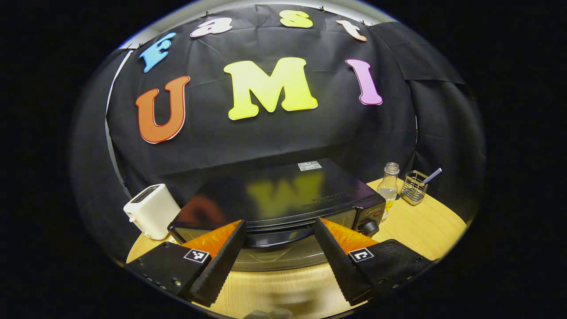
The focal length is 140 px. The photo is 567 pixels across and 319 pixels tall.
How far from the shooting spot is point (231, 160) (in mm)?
487

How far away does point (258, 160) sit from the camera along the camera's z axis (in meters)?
0.501

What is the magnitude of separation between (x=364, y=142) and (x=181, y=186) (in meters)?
0.803

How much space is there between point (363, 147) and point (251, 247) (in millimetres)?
598

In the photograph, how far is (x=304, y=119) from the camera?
1.627 feet

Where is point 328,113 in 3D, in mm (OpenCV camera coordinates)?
(178, -217, 498)

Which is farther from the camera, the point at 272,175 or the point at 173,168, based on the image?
the point at 173,168

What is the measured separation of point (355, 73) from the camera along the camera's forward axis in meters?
0.448

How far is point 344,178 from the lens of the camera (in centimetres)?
21.8

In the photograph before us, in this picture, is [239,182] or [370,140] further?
[370,140]

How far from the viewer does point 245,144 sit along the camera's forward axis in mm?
488

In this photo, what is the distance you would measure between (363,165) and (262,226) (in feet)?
1.921

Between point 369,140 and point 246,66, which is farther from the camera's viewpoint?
point 369,140

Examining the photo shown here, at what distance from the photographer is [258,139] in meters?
0.492

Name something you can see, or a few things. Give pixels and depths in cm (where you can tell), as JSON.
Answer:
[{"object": "wire holder", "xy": [414, 186]}, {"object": "black electric oven", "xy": [274, 195], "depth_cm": 20.4}, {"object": "white toaster", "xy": [150, 210]}, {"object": "small glass bottle", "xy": [390, 181]}]

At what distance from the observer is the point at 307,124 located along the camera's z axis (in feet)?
1.643

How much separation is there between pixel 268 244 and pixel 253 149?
0.408 m

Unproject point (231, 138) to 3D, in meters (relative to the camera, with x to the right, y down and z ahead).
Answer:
(-0.184, -0.098, 0.477)
